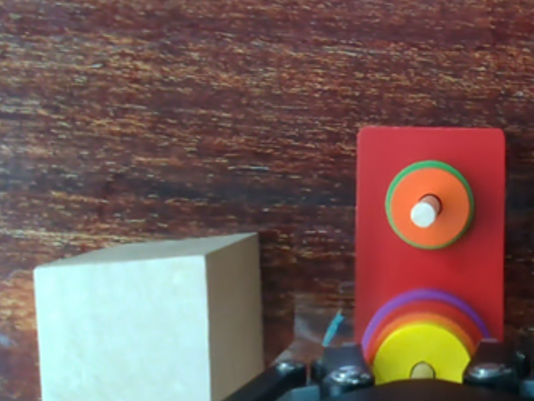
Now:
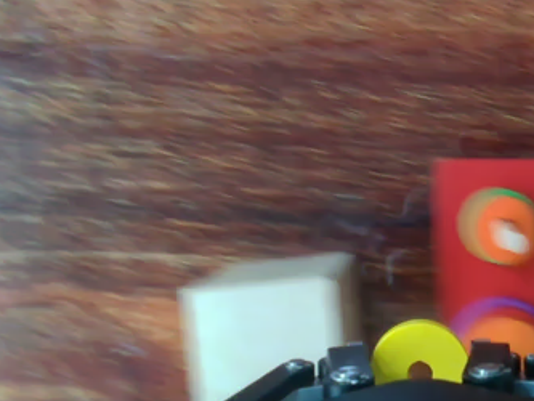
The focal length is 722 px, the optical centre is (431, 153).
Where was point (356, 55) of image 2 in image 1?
[273, 3]
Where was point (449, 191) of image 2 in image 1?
[376, 163]
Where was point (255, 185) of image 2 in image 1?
[153, 153]
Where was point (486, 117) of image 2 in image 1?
[422, 78]
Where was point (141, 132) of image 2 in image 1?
[23, 89]
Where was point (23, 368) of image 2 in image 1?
out of view
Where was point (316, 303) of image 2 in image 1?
[196, 287]
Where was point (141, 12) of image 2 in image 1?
out of view
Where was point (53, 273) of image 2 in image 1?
out of view
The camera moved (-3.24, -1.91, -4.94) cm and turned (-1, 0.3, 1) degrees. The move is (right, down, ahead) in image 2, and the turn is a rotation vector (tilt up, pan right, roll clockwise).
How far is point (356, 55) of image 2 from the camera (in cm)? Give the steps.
Match in image 1: (273, 3)
Lens distortion: small
With the camera's turn undone = (273, 3) rotated by (1, -0.3, -1) degrees = (266, -8)
Shift in x = 266 - 356 = -90 px
Pixels from centre = 266 - 431 = -165 px
Depth = (focal length · move right - pixels from centre · move ahead) / shift = (722 · (-3.24) - (-165) · (-4.94)) / (-90) = (-2339.28 - 815.1) / (-90) = -3154.38 / (-90) = 35.0 cm
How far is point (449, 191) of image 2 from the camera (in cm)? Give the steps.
Match in image 1: (376, 163)
Lens distortion: small
With the camera's turn undone = (376, 163) rotated by (1, -0.3, -1) degrees = (372, 151)
Shift in x = 372 - 449 = -77 px
Pixels from centre = 372 - 431 = -59 px
Depth = (focal length · move right - pixels from centre · move ahead) / shift = (722 · (-3.24) - (-59) · (-4.94)) / (-77) = (-2339.28 - 291.46) / (-77) = -2630.74 / (-77) = 34.2 cm
